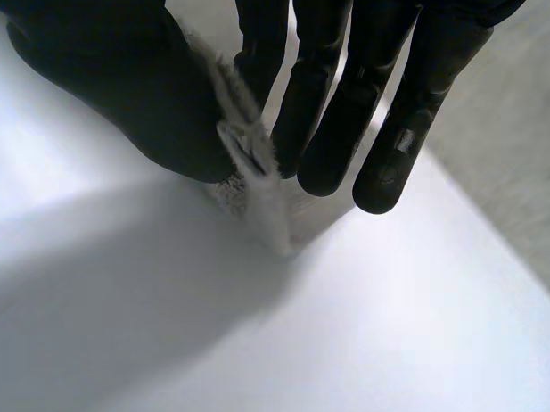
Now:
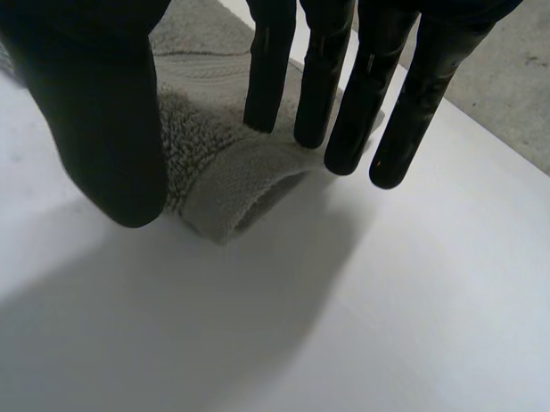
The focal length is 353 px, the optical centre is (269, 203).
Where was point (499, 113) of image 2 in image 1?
[505, 224]
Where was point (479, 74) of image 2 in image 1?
[491, 179]
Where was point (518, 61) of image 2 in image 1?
[534, 177]
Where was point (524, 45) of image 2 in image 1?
[543, 163]
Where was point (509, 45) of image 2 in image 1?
[528, 160]
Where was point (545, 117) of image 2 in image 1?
out of view
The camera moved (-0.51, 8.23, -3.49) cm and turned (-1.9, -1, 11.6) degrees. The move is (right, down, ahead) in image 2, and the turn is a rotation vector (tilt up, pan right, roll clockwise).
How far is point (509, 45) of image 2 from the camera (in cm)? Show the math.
Match in image 1: (528, 160)
Lens distortion: small
With the camera's turn undone = (528, 160) rotated by (1.9, 1, -11.6) degrees = (524, 95)
Shift in y = 95 − 45 = 50 px
Pixels from centre = 95 − 203 = -108 px
Depth = (focal length × move down − pixels from centre × move ahead) / shift = (353 × 8.23 − (-108) × (-3.49)) / 50 = (2905.19 − 376.92) / 50 = 2528.27 / 50 = 50.6 cm
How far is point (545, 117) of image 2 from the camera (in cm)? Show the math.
Match in image 1: out of view, so can't triangulate
Depth by eye ≈ 51.5 cm
